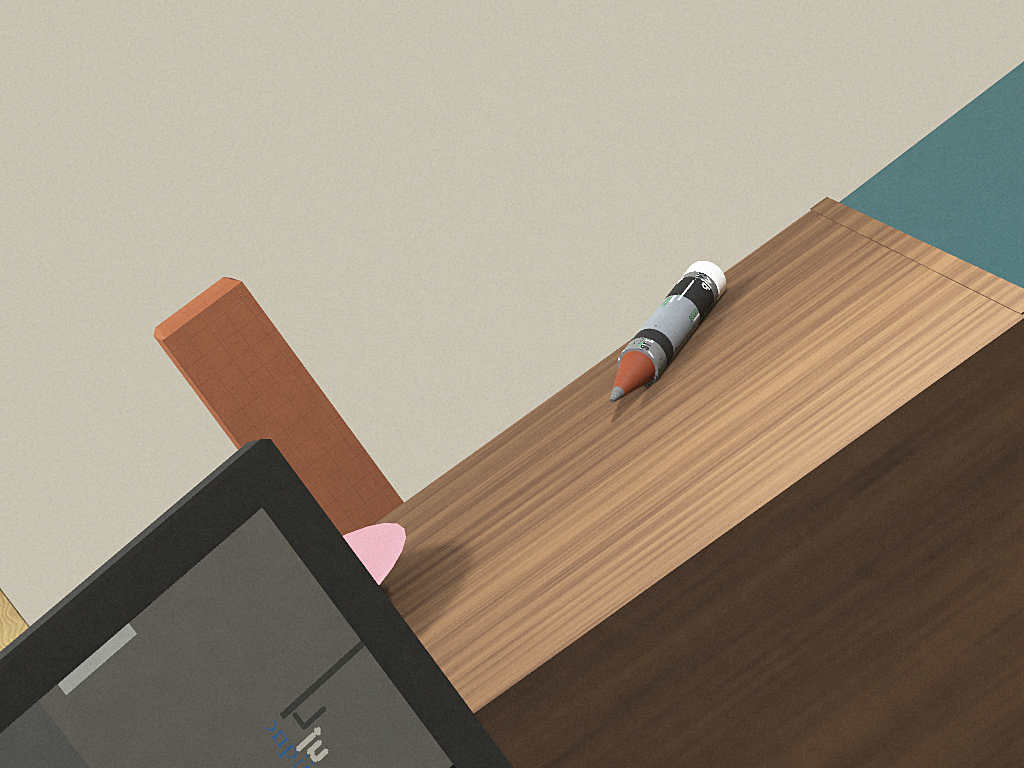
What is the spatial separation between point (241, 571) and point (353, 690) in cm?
2.9

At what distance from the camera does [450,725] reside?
1.845 feet

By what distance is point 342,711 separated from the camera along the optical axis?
0.552 m

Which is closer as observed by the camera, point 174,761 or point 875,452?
point 174,761

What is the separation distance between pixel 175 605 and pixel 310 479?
1461mm

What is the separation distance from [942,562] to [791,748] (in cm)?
6.5

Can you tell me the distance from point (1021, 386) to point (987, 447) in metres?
0.019

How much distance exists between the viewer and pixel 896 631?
873mm

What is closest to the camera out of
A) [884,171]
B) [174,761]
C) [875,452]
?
[174,761]

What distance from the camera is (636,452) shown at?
3.261ft

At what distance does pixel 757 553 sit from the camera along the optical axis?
865 mm

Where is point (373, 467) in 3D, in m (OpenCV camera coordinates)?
(-0.086, 0.052, 2.008)

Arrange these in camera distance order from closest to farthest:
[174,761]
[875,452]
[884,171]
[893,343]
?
[174,761] < [875,452] < [893,343] < [884,171]

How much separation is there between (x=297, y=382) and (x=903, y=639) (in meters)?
1.146

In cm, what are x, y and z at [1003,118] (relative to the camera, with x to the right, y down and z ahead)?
(81.2, -43.9, 533.0)

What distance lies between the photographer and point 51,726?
52.7cm

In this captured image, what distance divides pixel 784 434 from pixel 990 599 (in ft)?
0.253

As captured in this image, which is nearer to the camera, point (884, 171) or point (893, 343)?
point (893, 343)

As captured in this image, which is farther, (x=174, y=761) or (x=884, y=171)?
(x=884, y=171)

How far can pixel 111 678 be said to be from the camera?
0.533 m

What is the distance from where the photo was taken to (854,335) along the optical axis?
954 mm

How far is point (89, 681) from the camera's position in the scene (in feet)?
1.743

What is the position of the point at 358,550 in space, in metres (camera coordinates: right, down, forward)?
(-0.050, 0.054, 1.048)
